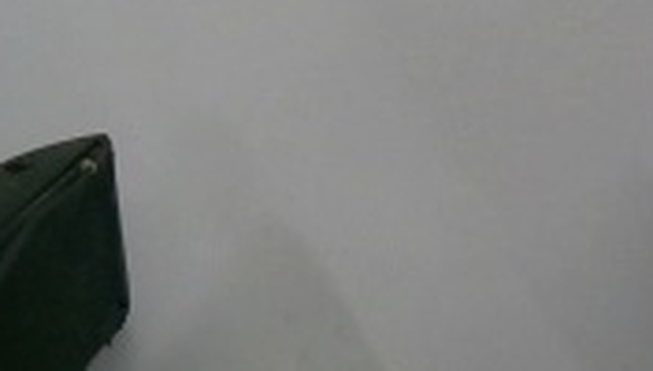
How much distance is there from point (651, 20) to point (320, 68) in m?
0.058

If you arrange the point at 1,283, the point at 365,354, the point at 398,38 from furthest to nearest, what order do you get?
the point at 398,38 > the point at 365,354 > the point at 1,283

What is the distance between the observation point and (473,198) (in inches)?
4.74

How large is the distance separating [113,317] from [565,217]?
2.54 inches

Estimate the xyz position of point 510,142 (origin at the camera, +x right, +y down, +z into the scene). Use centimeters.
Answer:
(2.9, -0.7, 12.4)

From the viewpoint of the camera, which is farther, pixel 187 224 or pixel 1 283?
pixel 187 224

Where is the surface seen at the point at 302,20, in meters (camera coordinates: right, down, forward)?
(-0.004, -0.028, 0.135)

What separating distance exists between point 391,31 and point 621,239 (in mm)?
50

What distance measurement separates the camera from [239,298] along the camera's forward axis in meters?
0.116

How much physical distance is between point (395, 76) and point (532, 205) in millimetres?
31

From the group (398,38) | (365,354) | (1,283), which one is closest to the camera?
(1,283)

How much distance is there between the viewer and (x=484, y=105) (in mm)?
127

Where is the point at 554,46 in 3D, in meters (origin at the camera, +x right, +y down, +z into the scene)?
(0.038, -0.023, 0.131)

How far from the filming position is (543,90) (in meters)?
0.128

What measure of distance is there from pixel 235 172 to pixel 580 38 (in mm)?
61

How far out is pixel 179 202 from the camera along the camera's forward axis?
0.122 m

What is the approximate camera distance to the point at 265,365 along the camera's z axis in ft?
0.366

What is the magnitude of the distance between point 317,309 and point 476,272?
0.023 meters

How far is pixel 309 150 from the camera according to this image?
0.125 meters

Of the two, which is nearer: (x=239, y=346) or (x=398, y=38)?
(x=239, y=346)

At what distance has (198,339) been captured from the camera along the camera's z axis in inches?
4.47

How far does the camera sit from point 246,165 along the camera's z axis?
0.407 ft
